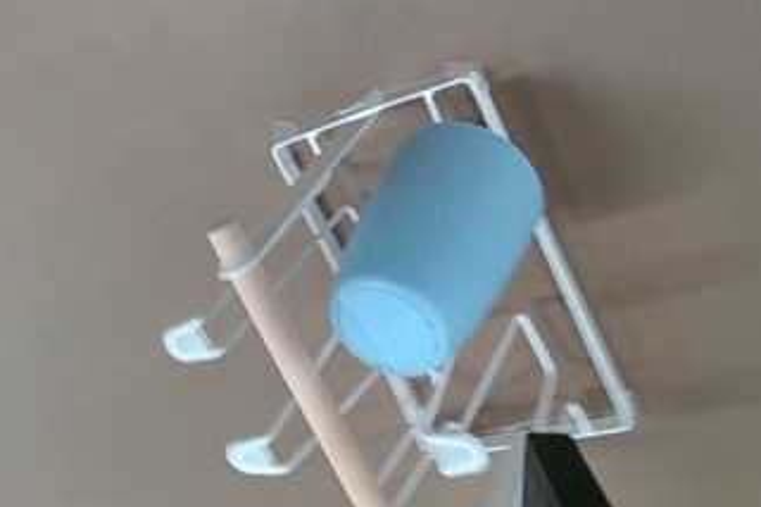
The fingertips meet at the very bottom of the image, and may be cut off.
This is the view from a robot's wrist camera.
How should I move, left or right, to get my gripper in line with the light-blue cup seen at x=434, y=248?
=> The light-blue cup seen at x=434, y=248? right.
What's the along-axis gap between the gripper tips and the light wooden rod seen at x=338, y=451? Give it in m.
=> 0.219m.
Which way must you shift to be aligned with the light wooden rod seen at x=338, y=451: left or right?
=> Right!
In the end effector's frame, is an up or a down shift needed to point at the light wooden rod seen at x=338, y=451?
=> Go down.
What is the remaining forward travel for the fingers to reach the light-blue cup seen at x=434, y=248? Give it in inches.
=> I'd say 8.4in.
